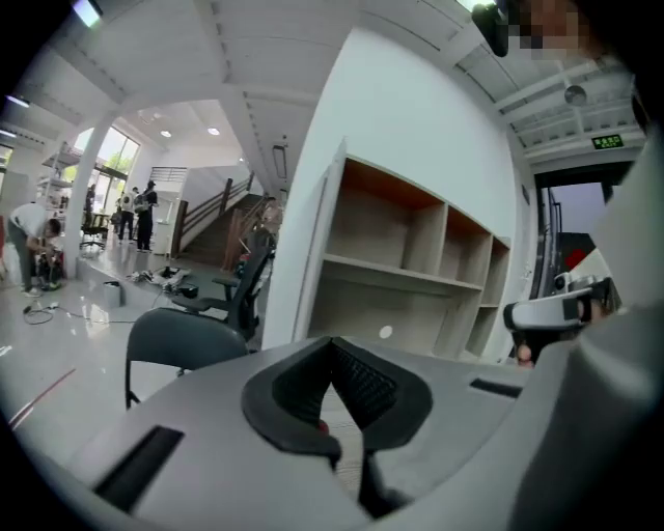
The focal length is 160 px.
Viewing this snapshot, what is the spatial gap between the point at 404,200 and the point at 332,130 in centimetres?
31.5

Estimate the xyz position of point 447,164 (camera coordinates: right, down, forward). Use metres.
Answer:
(0.504, -0.432, 0.517)

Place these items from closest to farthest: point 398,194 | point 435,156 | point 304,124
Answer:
point 398,194 < point 435,156 < point 304,124

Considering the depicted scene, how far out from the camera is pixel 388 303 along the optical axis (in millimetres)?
499

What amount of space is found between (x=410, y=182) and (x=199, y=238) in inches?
186.30

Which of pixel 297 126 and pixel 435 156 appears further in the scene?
pixel 297 126

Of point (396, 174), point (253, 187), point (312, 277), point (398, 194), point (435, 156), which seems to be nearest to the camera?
point (312, 277)

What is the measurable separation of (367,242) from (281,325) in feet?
1.147

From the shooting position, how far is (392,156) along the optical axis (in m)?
0.454

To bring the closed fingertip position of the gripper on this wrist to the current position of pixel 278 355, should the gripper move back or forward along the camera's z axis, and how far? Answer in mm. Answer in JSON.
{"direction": "back", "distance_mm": 29}

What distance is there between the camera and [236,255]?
3.024 metres

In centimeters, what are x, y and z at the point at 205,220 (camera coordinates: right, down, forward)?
(-348.0, -121.7, 360.0)

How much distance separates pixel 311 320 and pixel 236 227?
10.570 feet

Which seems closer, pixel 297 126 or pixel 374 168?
pixel 374 168

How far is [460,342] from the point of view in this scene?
0.500 metres

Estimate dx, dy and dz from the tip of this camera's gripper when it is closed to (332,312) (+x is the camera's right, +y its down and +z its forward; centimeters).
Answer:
(-0.4, 9.2, 34.4)

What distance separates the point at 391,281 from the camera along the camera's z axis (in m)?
0.479

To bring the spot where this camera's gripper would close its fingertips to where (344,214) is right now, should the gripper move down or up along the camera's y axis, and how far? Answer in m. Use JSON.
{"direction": "up", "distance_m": 0.195}

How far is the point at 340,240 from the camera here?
43.6 cm

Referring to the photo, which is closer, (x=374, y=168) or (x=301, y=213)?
(x=374, y=168)

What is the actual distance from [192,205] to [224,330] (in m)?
4.210

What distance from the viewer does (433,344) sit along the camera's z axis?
58.1 centimetres

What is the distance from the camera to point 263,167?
3.106 metres

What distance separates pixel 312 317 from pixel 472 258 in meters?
0.677

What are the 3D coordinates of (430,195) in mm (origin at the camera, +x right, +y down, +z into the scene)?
(278, -193, 378)

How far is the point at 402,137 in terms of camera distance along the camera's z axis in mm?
456

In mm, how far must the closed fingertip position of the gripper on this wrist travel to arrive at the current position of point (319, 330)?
369
